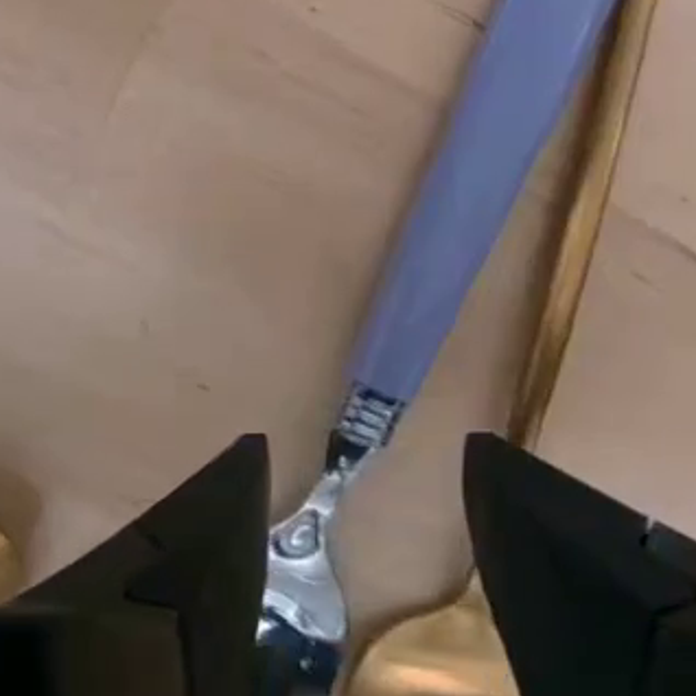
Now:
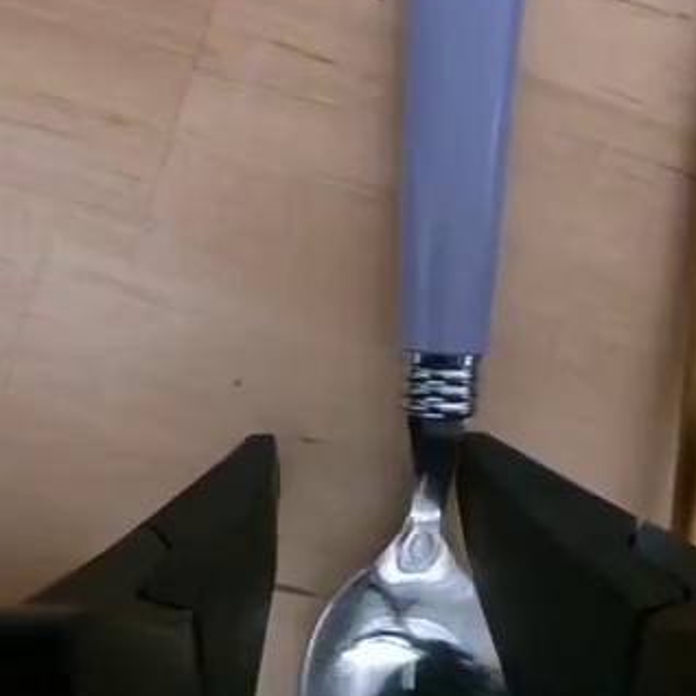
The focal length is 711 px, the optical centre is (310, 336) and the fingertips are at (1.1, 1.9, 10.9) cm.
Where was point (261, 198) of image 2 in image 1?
[188, 169]
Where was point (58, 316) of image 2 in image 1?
out of view
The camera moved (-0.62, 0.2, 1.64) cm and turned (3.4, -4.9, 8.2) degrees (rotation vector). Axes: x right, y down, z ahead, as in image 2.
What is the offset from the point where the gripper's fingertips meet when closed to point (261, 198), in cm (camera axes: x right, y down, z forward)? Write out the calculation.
Match in image 1: (188, 169)
Lens distortion: small
Corrected for the turn = (188, 169) rotated by (-3.4, 4.9, -8.2) degrees = (232, 229)
Shift in y = 229 - 198 = 31 px
Pixels from centre = 229 - 336 = -107 px
Depth = (focal length * move down - pixels from centre * move ahead) / shift = (711 * 0.2 - (-107) * 1.64) / 31 = (142.2 - (-175.48)) / 31 = 317.68 / 31 = 10.2 cm
Right of the camera = (x - centre x) * depth / focal length = (261 - 310) * 10.2 / 711 = -0.7 cm
Down from the camera = (y - centre y) * depth / focal length = (198 - 336) * 10.2 / 711 = -2.0 cm
Offset = (right, down, depth) - fingertips = (-0.7, -2.0, 10.2) - (1.1, 1.9, 10.9) = (-1.8, -3.9, -0.7) cm
Between the fingers? no
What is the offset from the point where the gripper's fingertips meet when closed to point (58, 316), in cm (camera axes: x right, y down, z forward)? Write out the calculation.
Match in image 1: out of view, so can't triangulate
Depth by eye ~ 10.3 cm
Right of the camera = (x - centre x) * depth / focal length = (58 - 310) * 10.3 / 711 = -3.7 cm
Down from the camera = (y - centre y) * depth / focal length = (316 - 336) * 10.3 / 711 = -0.3 cm
Offset = (right, down, depth) - fingertips = (-3.7, -0.3, 10.3) - (1.1, 1.9, 10.9) = (-4.8, -2.2, -0.6) cm
Between the fingers? no
